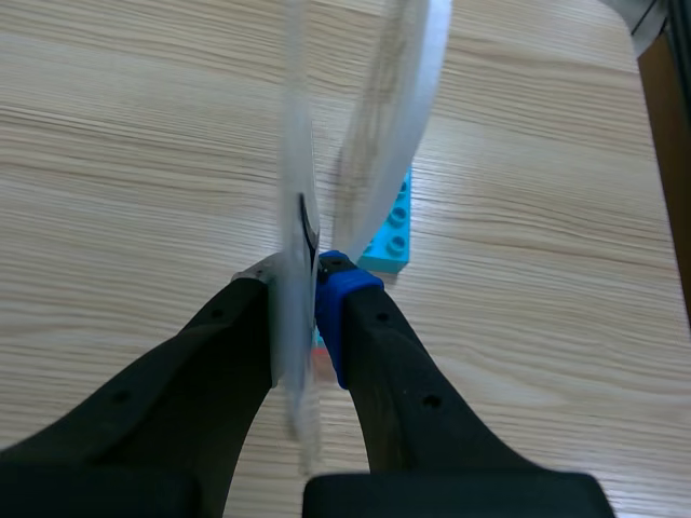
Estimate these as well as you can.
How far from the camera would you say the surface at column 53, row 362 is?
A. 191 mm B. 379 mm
A. 191 mm
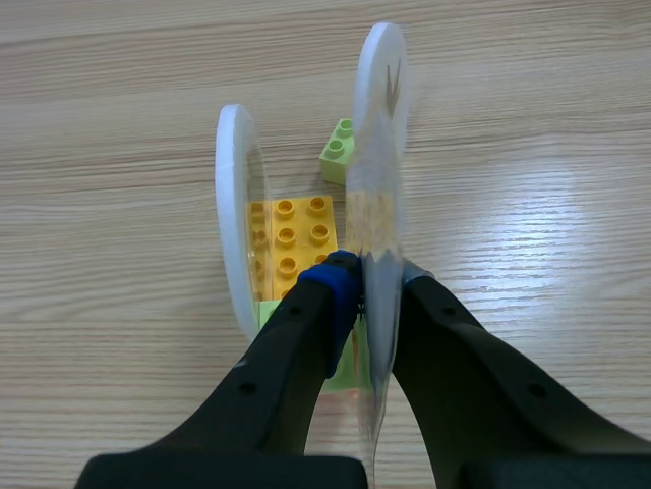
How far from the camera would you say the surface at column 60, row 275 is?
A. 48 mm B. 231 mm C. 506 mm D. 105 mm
B. 231 mm
